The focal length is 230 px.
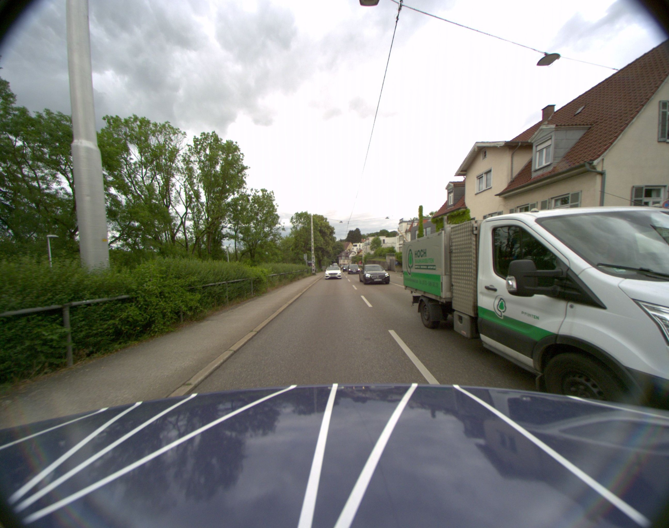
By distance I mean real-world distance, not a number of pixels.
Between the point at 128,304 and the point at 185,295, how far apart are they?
1694 mm

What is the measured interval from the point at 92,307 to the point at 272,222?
42889 millimetres

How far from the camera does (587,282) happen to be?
2.87 m

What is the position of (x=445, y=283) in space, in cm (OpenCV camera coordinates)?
(201, 32, 432)

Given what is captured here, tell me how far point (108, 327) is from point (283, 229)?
45148 millimetres

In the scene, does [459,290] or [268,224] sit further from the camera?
[268,224]

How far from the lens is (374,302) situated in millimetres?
10081

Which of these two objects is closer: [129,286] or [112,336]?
[112,336]

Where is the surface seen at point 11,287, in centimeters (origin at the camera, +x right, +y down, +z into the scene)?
(-415, 26, 301)

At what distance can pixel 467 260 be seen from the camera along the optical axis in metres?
3.71

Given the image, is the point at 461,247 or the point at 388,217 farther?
the point at 388,217

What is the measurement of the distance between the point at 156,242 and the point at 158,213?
5934mm

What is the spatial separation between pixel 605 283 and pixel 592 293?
55 centimetres

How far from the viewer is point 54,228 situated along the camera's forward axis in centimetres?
1777

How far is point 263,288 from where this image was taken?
11.9 m

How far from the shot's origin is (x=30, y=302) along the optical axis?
10.0 feet

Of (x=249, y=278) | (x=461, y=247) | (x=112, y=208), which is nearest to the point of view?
(x=461, y=247)

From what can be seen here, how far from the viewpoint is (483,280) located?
324 centimetres

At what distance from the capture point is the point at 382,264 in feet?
208

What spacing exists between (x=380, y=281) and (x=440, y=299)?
13506 mm

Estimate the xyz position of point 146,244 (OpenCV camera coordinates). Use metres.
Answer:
(-20.07, -2.33, 24.87)

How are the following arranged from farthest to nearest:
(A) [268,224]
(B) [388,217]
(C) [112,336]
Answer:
(A) [268,224], (B) [388,217], (C) [112,336]

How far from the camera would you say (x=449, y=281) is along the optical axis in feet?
13.7
